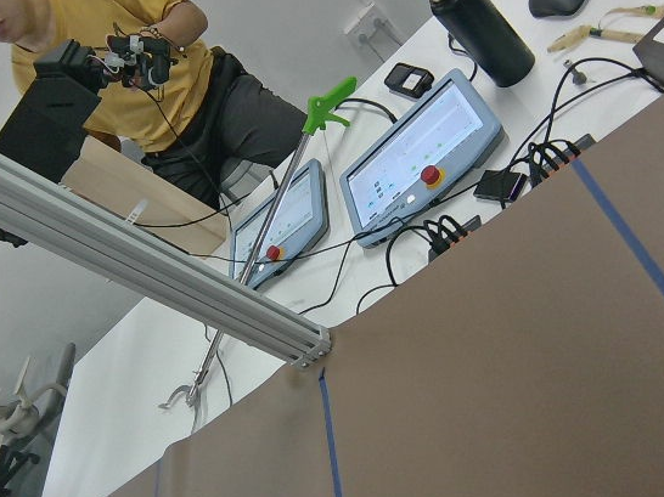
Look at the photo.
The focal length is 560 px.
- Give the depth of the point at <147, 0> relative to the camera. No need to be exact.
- About 148 centimetres.
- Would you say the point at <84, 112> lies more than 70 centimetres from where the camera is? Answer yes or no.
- Yes.
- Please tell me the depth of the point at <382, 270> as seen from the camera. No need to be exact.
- 92 centimetres from the camera.
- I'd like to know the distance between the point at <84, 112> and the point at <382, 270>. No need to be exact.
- The distance is about 70 centimetres.
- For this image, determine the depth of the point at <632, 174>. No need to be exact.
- It's 55 centimetres away.
